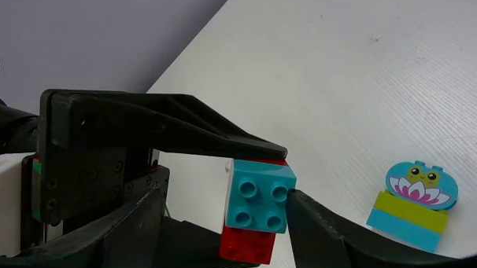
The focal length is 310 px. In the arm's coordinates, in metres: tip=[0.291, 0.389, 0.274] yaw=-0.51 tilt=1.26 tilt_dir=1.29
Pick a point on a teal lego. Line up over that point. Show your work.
Teal lego: at (259, 185)
Going straight down, the gripper lands at: (231, 197)
Offset right in the picture ≈ 0.014 m
Offset up in the picture ≈ 0.006 m
Picture right, in the arm's axes = (cos(yaw), sin(yaw)) = (cos(-0.51), sin(-0.51)) = (0.873, -0.488)
Picture up, in the arm's axes = (-sin(yaw), cos(yaw)) = (0.488, 0.873)
Move = offset right × picture right + offset up × picture up = 0.014 × (0.873, -0.488) + 0.006 × (0.488, 0.873) = (0.015, -0.002) m
Goal = tip + move = (0.291, 0.389) + (0.015, -0.002) = (0.306, 0.387) m
Length of the move = √(0.015² + (-0.002)²) = 0.015 m
Lined up already (within 0.02 m)? 0.015 < 0.02, so yes
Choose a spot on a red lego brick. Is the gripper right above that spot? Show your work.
Red lego brick: at (242, 245)
Going straight down, the gripper lands at: (231, 197)
Offset right in the picture ≈ -0.016 m (measured in the arm's xy plane; from this camera angle, the point appears right of the landing spot)
Offset up in the picture ≈ -0.021 m
Picture right, in the arm's axes = (cos(yaw), sin(yaw)) = (cos(-0.51), sin(-0.51)) = (0.873, -0.488)
Picture up, in the arm's axes = (-sin(yaw), cos(yaw)) = (0.488, 0.873)
Move = offset right × picture right + offset up × picture up = -0.016 × (0.873, -0.488) + (-0.021) × (0.488, 0.873) = (-0.024, -0.011) m
Goal = tip + move = (0.291, 0.389) + (-0.024, -0.011) = (0.267, 0.378) m
Length of the move = √((-0.024)² + (-0.011)²) = 0.026 m
Lined up (within 0.02 m)? 0.026 ≥ 0.02, so no
